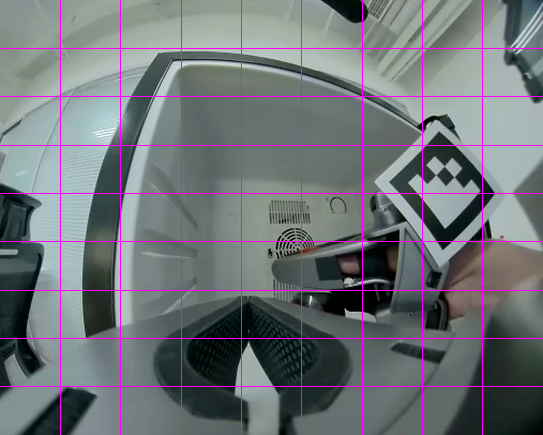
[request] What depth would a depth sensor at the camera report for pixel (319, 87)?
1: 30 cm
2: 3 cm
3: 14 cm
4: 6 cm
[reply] 3
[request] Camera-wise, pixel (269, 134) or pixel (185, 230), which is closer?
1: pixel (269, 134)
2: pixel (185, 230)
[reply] 2
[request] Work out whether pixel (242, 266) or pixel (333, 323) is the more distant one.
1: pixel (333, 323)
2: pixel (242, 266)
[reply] 2
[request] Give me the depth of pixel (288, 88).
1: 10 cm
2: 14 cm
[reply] 2
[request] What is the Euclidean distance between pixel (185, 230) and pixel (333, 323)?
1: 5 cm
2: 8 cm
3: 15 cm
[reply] 3
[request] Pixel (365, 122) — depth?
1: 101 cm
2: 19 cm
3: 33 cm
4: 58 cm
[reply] 2
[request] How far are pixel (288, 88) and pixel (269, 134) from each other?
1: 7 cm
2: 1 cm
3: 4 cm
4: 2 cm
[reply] 1
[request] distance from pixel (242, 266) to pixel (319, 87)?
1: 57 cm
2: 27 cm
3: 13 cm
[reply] 2
